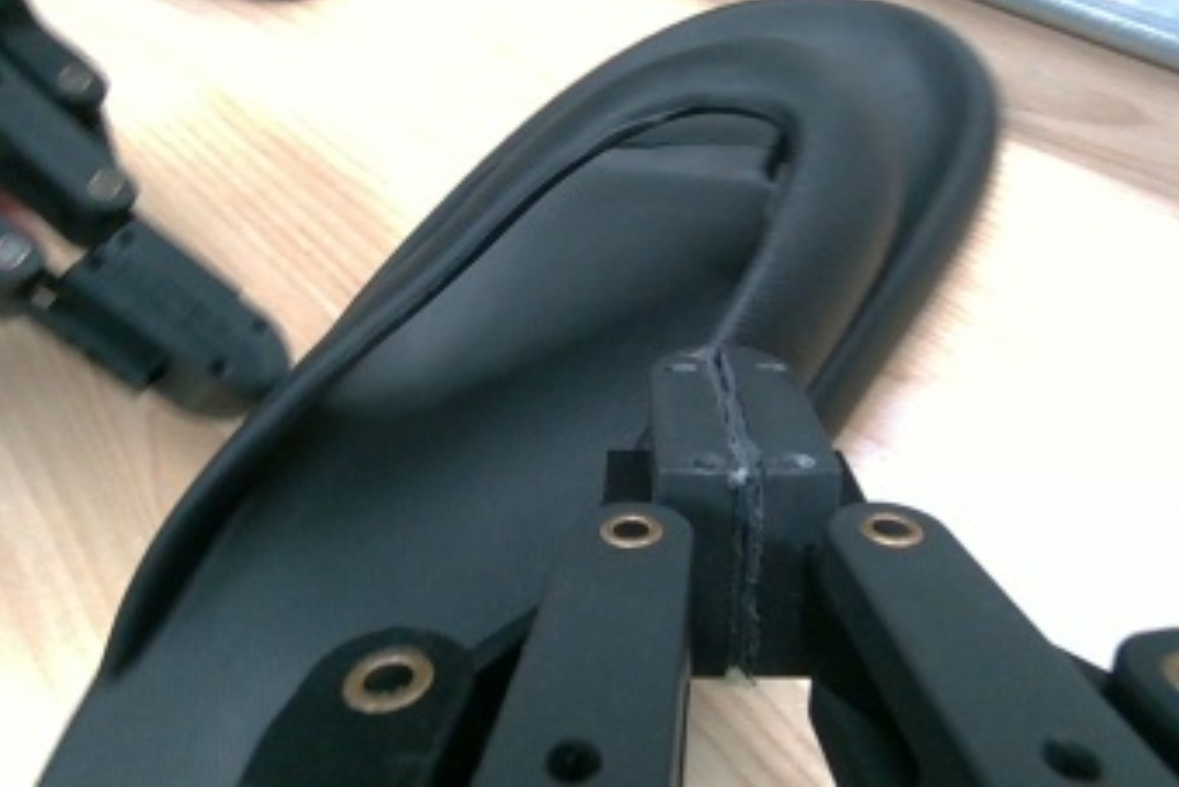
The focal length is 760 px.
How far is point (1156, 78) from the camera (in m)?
0.190
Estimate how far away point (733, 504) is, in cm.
7.8
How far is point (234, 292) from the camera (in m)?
0.149
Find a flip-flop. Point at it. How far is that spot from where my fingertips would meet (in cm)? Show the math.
Where the fingertips would meet: at (713, 414), depth ~ 11.2 cm
Flip-flop: at (723, 202), depth ~ 18.5 cm
Ahead = object depth - fingertip depth = 18.5 - 11.2 = 7.3 cm
Right of the fingertips ~ 0.8 cm
Down from the fingertips ~ -4.8 cm
Total distance = sqrt(ahead**2 + right**2 + down**2) = sqrt(7.3**2 + 0.8**2 + (-4.8)**2) = 8.8 cm
